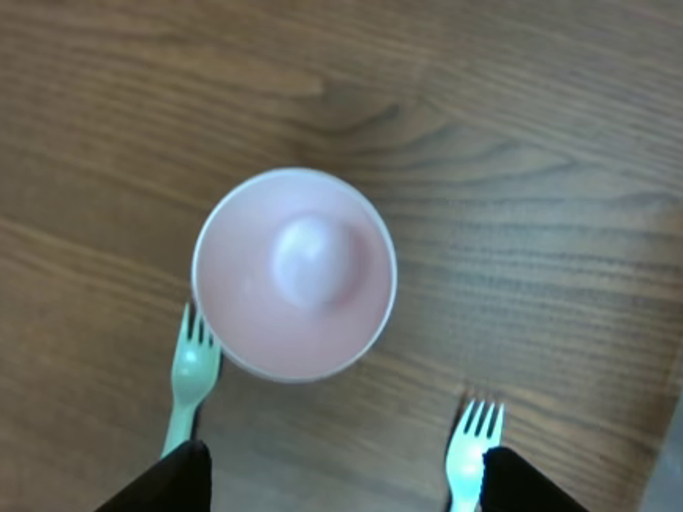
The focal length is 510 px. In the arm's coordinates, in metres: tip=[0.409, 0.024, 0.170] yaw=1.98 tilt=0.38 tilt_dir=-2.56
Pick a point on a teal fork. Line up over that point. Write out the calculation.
Teal fork: at (197, 354)
Where the gripper would land: (364, 357)
Error right in the picture ≈ -0.092 m
Error up in the picture ≈ -0.019 m
Picture right, in the arm's axes = (cos(yaw), sin(yaw)) = (cos(1.98), sin(1.98)) = (-0.398, 0.917)
Picture up, in the arm's axes = (-sin(yaw), cos(yaw)) = (-0.917, -0.398)
Move = error right × picture right + error up × picture up = -0.092 × (-0.398, 0.917) + (-0.019) × (-0.917, -0.398) = (0.054, -0.077) m
Target = tip + move = (0.409, 0.024) + (0.054, -0.077) = (0.463, -0.053) m
Length of the move = √(0.054² + (-0.077)²) = 0.094 m
Lined up to begin with (within 0.02 m)? 0.094 ≥ 0.02, so no
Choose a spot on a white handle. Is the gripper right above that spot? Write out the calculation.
White handle: at (465, 511)
Where the gripper would land: (364, 357)
Error right in the picture ≈ 0.052 m
Error up in the picture ≈ -0.099 m
Picture right, in the arm's axes = (cos(yaw), sin(yaw)) = (cos(1.98), sin(1.98)) = (-0.398, 0.917)
Picture up, in the arm's axes = (-sin(yaw), cos(yaw)) = (-0.917, -0.398)
Move = error right × picture right + error up × picture up = 0.052 × (-0.398, 0.917) + (-0.099) × (-0.917, -0.398) = (0.070, 0.087) m
Target = tip + move = (0.409, 0.024) + (0.070, 0.087) = (0.479, 0.111) m
Length of the move = √(0.070² + 0.087²) = 0.112 m
Lined up (within 0.02 m)? 0.112 ≥ 0.02, so no
